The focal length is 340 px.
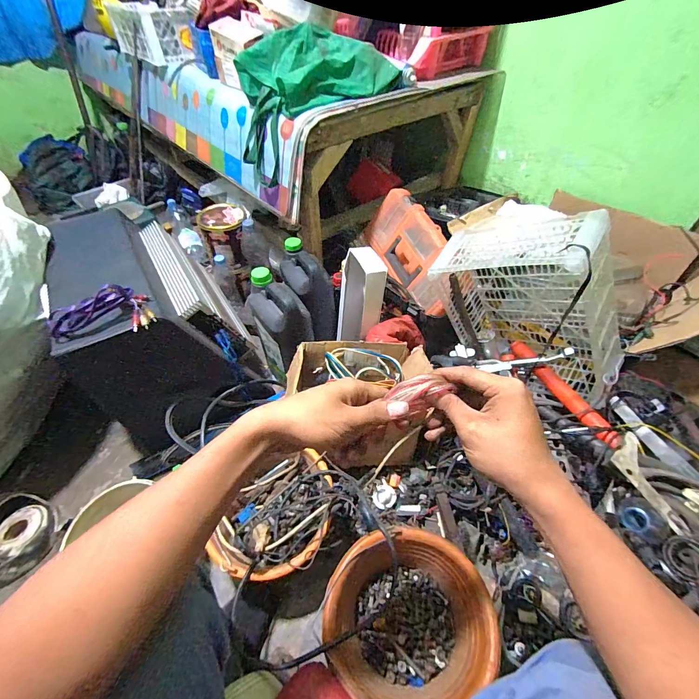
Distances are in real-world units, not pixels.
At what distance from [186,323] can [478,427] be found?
0.649 metres

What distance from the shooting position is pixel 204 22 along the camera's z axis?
0.949 m

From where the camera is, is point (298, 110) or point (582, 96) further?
point (582, 96)

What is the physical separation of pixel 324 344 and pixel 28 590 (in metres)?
0.643

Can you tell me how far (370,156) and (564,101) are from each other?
55.6 centimetres

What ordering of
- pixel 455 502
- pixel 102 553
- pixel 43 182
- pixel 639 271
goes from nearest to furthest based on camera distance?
pixel 102 553 < pixel 455 502 < pixel 639 271 < pixel 43 182

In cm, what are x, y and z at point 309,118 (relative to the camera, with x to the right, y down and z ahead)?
(-9.3, -53.3, 78.4)

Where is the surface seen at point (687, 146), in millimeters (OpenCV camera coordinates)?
(811, -486, 815)

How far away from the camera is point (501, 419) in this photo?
0.963ft

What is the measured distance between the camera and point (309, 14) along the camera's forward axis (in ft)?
2.814

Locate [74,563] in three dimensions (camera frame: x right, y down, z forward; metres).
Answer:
(-0.189, 0.147, 0.233)

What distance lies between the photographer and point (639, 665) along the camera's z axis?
0.220 m

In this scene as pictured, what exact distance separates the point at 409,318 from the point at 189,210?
111.7cm

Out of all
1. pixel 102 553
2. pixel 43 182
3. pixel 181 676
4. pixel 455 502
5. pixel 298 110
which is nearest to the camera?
pixel 102 553

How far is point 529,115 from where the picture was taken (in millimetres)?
1014

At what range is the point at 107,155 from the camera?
5.336 feet

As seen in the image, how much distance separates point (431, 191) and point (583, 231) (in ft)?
2.524

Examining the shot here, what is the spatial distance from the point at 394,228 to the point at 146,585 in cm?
99.9

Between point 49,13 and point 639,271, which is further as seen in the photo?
point 49,13

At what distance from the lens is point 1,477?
834 mm

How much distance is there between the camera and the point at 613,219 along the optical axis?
3.082 ft

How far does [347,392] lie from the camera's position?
335 millimetres

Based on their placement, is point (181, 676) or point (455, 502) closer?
point (181, 676)
